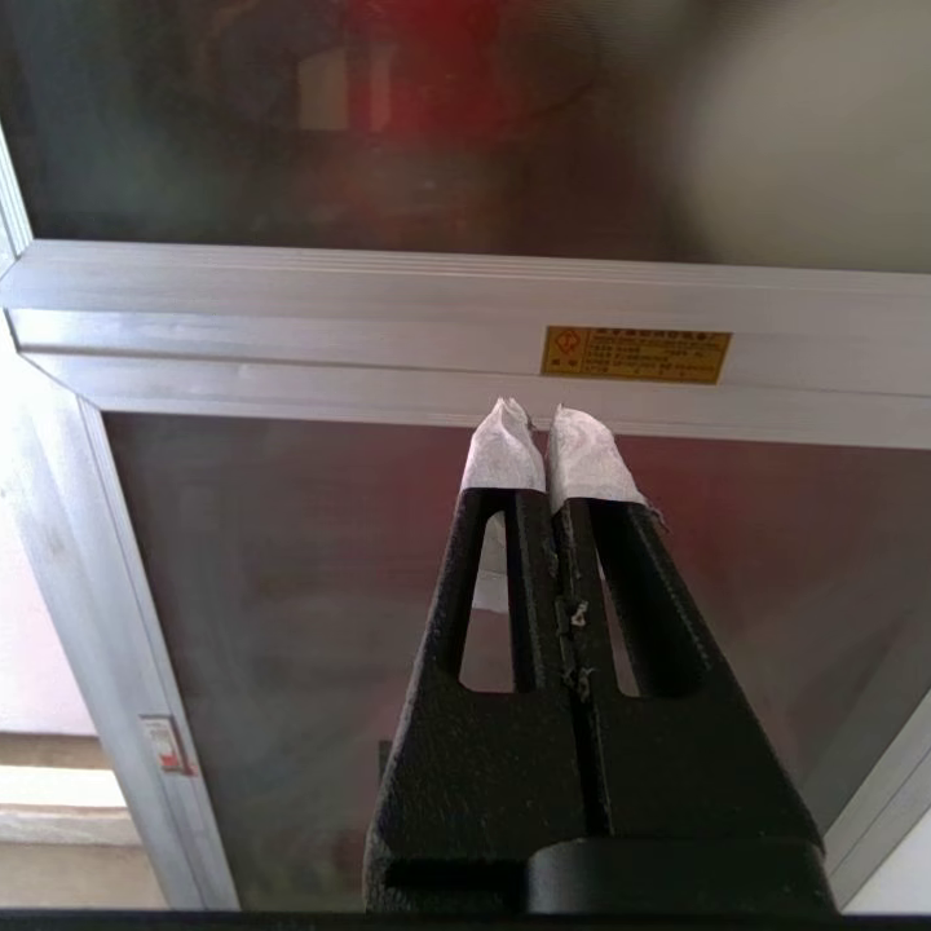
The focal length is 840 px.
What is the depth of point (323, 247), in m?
0.369
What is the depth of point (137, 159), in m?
0.343
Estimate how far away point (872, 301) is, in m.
0.380
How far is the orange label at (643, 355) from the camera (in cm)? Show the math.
Physical size ≈ 8.7 cm
Edge pixels: (543, 351), (726, 359)
Apparent size = √((726 - 543)² + (359 - 351)²) = 183 px
Distance = focal length · physical size / apparent size = 840 · 8.7 / 183 = 39.9 cm
